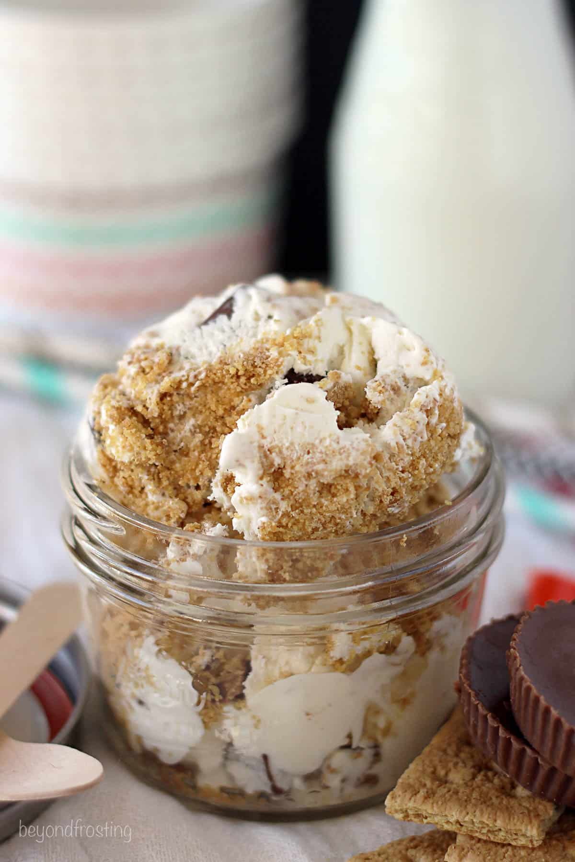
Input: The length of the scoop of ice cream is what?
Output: 6.8 centimetres
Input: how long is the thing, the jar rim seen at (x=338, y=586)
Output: 7.8 centimetres
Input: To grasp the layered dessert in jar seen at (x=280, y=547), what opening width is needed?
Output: 7.9 centimetres
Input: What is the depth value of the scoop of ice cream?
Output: 24.3 centimetres
